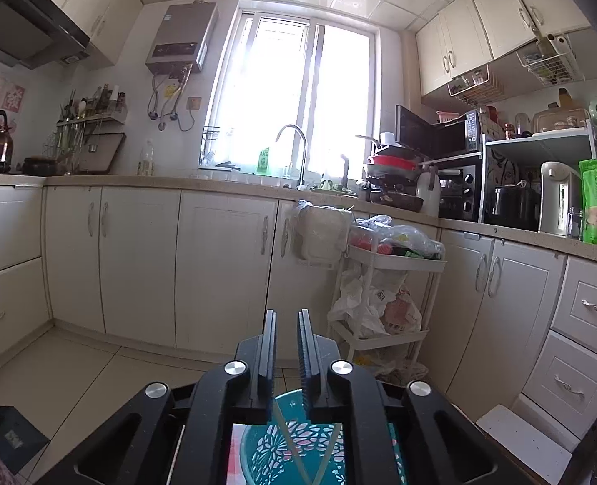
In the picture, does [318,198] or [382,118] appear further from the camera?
[382,118]

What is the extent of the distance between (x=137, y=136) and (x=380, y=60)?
1.753 meters

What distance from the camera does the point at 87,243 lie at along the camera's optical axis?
0.821m

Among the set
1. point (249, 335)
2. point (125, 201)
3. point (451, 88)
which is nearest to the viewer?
point (125, 201)

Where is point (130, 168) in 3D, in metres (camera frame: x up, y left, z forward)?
(0.459, 1.000, 1.257)

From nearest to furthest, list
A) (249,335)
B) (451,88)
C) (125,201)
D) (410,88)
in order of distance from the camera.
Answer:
(125,201), (249,335), (451,88), (410,88)

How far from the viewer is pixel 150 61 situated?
3.473 feet

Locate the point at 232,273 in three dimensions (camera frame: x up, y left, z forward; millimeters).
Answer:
(-119, 253, 954)

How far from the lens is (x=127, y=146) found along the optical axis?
1240mm

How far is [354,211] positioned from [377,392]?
3.154ft

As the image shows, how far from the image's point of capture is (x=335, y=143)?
1.602m

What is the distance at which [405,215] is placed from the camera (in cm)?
103.8

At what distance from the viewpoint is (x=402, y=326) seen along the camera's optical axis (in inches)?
36.31

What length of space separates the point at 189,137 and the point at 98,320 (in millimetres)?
1122

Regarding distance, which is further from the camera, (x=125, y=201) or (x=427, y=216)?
(x=427, y=216)

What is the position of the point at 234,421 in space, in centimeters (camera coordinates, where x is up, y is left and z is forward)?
(-5.2, 1.8, 6.0)

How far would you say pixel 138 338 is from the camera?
0.928 metres

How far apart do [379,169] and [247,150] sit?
78.7cm

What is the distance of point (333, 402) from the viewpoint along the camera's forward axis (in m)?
0.064

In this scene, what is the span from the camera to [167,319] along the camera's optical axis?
3.077ft

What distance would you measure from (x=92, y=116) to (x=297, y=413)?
5.734 ft

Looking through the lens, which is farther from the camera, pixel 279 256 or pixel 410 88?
pixel 410 88

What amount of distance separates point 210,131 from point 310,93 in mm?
710
